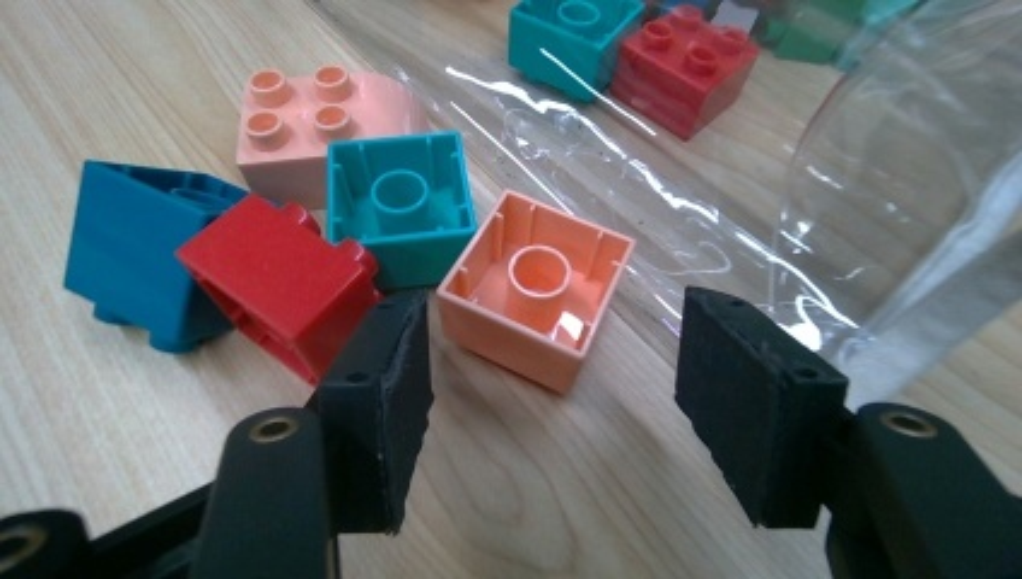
Query: If the teal block at column 577, row 30 is to end up where the orange toy brick at column 307, row 112 is now, must it go right or left in the camera view?
Result: left
Query: If I tell you to grab whichever is farther right in the image, which do you take, the orange toy brick at column 307, row 112 or the teal block at column 577, row 30?
Result: the teal block
Query: Reading the photo as a north-up map, which of the orange block at column 519, row 256 or the orange toy brick at column 307, row 112 would you reach first when walking in from its southern edge?
Result: the orange block
